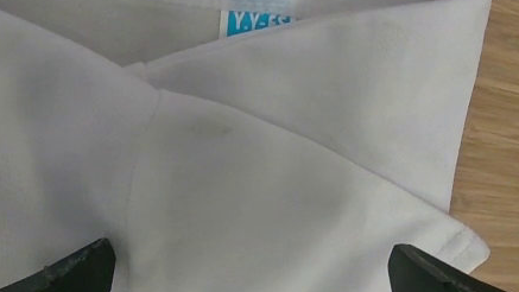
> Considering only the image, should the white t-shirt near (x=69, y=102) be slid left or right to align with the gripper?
right
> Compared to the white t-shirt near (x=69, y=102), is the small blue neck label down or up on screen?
up
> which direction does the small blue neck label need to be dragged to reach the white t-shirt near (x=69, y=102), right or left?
left
